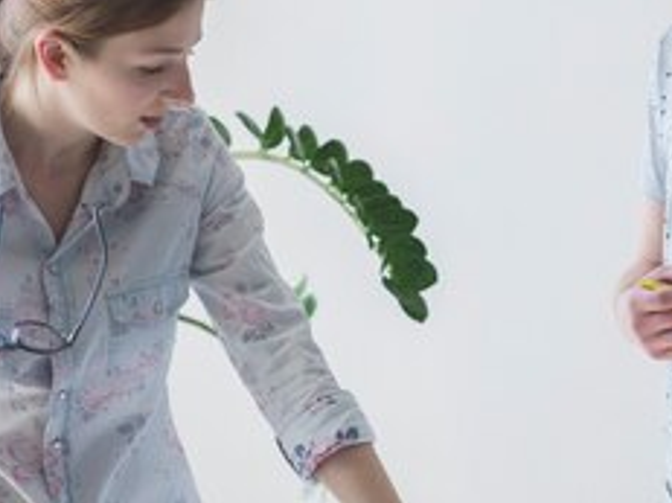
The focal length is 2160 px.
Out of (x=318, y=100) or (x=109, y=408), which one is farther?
(x=318, y=100)

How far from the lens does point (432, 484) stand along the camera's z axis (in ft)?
18.5

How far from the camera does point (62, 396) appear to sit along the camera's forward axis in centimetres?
219

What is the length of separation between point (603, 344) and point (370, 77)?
919 mm

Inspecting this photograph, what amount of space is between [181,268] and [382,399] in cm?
340

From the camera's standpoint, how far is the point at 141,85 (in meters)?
2.11

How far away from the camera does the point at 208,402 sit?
5.73 m

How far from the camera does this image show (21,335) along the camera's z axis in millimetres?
2191

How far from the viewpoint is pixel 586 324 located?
557 cm

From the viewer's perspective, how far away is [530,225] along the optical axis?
5574mm

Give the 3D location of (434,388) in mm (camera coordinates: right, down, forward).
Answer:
(258, 356, 5628)

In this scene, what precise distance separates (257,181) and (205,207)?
338 cm

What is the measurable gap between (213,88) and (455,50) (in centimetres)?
64

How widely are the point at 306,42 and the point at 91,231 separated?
3443 millimetres

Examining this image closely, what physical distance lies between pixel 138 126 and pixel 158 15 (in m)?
0.11

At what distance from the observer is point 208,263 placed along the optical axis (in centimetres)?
229

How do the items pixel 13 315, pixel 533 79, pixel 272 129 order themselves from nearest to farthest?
pixel 13 315
pixel 272 129
pixel 533 79

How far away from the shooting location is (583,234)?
219 inches

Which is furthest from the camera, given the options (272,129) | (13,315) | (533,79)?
(533,79)

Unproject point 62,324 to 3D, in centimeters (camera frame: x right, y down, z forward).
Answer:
(-28, 7, 220)

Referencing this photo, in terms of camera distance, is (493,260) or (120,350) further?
(493,260)

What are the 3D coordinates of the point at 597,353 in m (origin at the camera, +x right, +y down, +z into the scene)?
(0.68, 0.26, 5.57)

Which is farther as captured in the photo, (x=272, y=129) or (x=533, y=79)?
(x=533, y=79)
